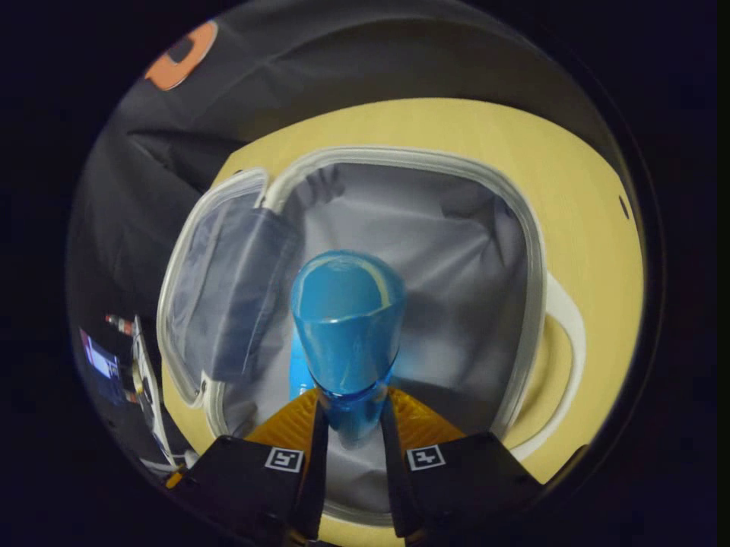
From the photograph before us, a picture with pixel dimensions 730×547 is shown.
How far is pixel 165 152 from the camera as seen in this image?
1.236 ft

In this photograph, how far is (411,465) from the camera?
0.057 metres

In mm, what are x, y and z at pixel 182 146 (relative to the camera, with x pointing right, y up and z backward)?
(-407, 354, -390)

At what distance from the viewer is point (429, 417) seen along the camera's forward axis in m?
0.094

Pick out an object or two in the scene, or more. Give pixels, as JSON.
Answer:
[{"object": "blue skin care bottle", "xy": [346, 334]}]

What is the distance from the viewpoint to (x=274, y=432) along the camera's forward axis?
7.9 cm

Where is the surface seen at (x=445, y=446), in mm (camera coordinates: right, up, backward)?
(31, -69, -65)

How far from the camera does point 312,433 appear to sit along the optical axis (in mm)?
81

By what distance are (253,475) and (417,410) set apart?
0.270ft

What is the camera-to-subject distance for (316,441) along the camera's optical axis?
7.6cm

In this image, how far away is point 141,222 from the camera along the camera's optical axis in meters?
0.529

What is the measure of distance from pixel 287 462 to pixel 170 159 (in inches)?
27.02

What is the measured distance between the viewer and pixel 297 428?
8.4 centimetres
